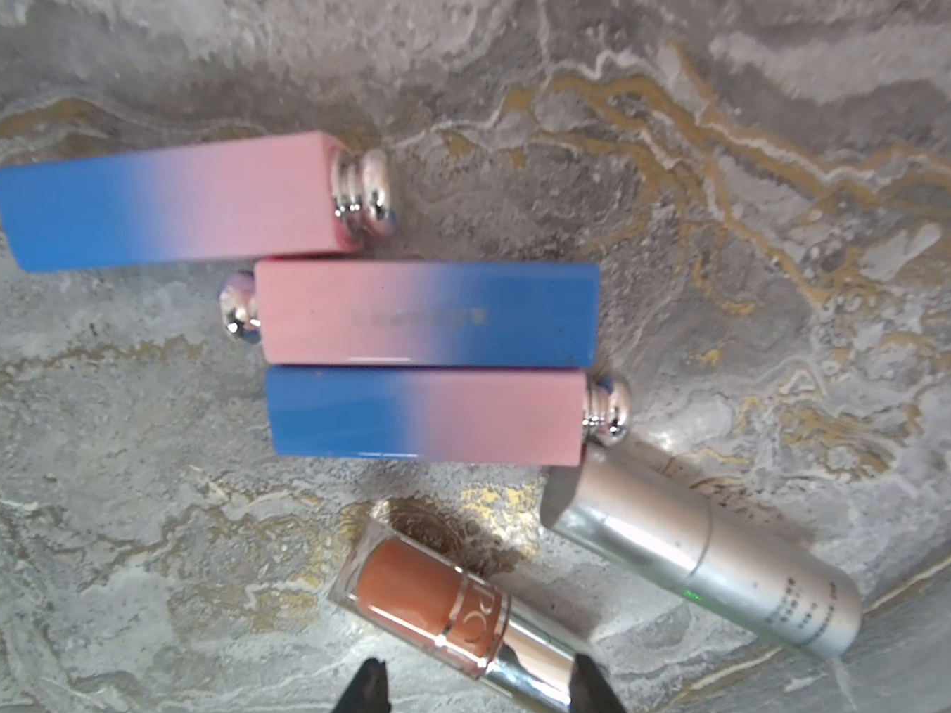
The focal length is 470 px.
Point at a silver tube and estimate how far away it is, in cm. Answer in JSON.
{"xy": [710, 556], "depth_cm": 10.6}
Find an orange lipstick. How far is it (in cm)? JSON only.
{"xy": [425, 598], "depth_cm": 11.8}
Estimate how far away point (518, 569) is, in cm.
13.5
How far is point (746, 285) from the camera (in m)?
0.11
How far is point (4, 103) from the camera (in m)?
0.11
